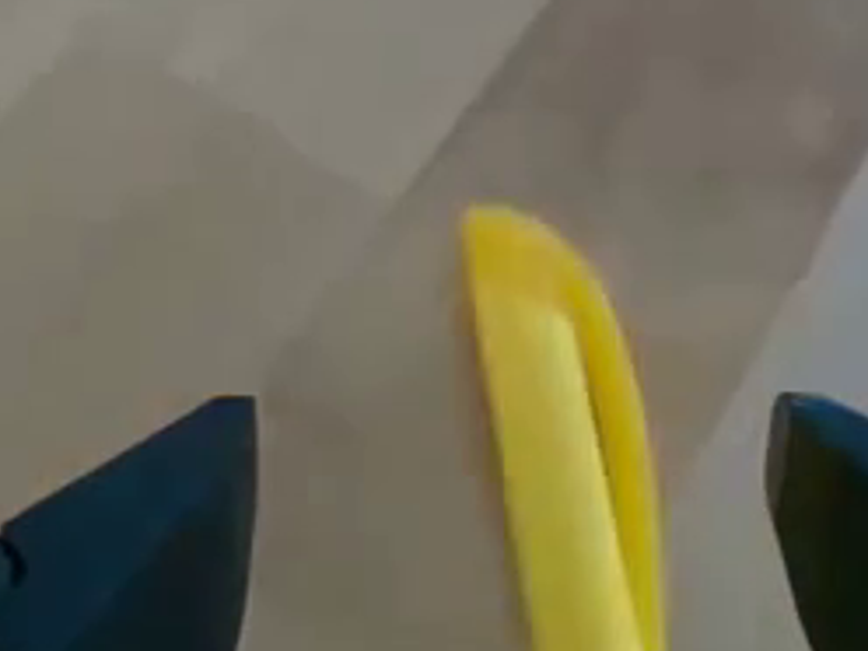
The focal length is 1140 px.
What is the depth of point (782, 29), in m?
0.160
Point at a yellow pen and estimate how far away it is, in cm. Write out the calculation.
Position in the image: (575, 572)
Edges: (507, 548), (659, 521)
Size in pixels = sqrt((659 - 507)**2 + (548 - 521)**2) = 154 px
True size ~ 1.9 cm
Distance = focal length * true size / size in pixels = 1140 * 1.9 / 154 = 14.1 cm
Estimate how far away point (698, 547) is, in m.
0.136
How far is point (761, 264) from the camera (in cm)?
14.8
